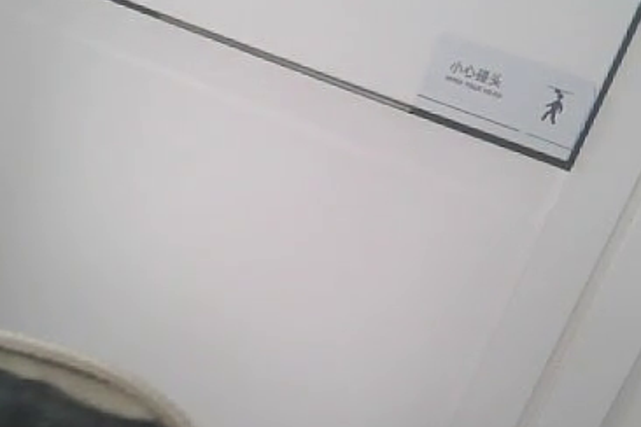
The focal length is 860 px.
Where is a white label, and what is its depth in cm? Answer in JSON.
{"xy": [529, 104], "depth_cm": 72.1}
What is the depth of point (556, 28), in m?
0.701
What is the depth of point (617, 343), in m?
0.745
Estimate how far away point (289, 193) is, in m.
0.809
